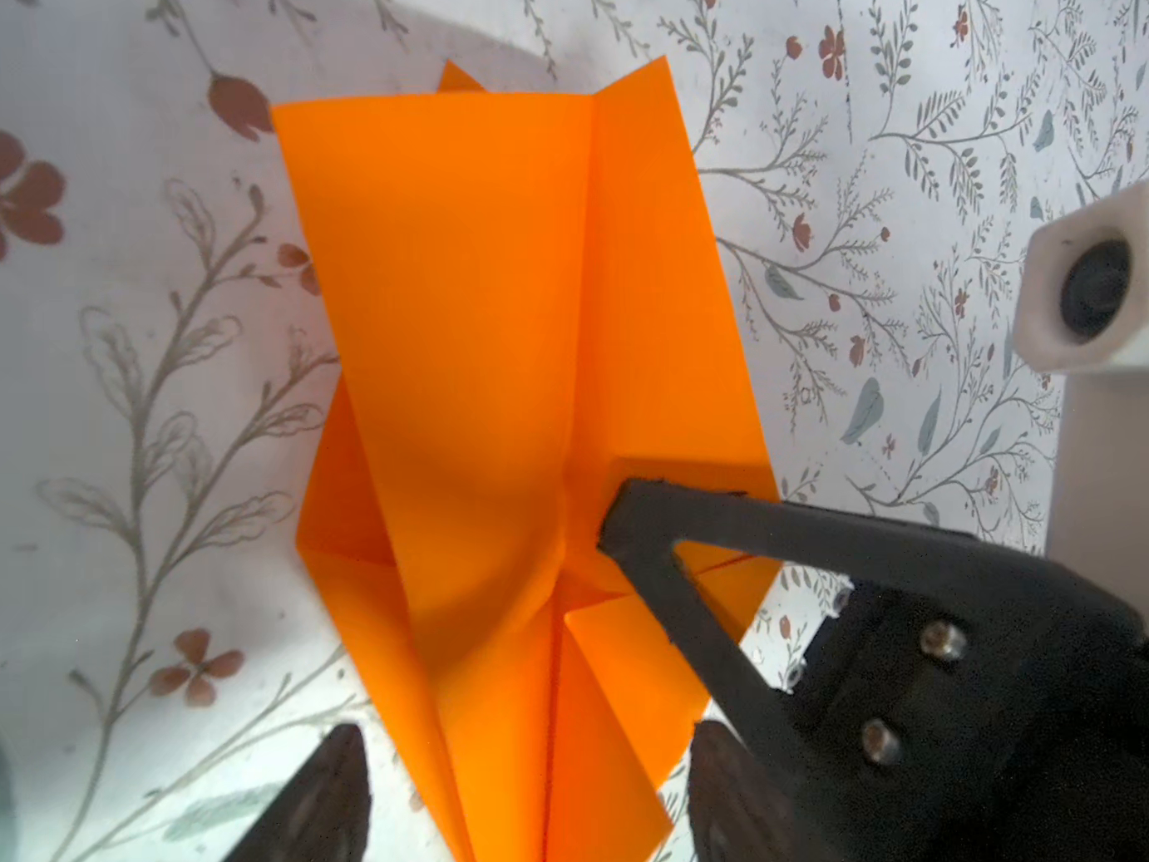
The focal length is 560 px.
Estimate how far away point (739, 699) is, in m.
0.11
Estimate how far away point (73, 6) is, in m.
0.09
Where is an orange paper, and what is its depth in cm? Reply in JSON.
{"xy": [511, 237], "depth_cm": 10.4}
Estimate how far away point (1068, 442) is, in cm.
12.7
